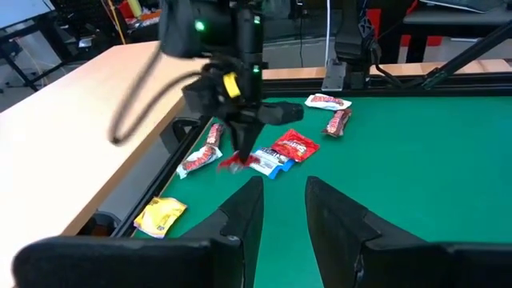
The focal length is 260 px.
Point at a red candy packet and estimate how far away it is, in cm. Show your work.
Pixel: (294, 146)
Edge pixels: (280, 137), (310, 155)
Size in pixels = √((310 - 280)² + (155 - 137)²) = 35 px
Actual size ≈ 7.5 cm
Distance from the camera = focal length × actual size / size in pixels = 260 × 7.5 / 35 = 55.7 cm
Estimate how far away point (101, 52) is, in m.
2.380
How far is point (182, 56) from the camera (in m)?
0.280
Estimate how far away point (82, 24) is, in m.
2.245
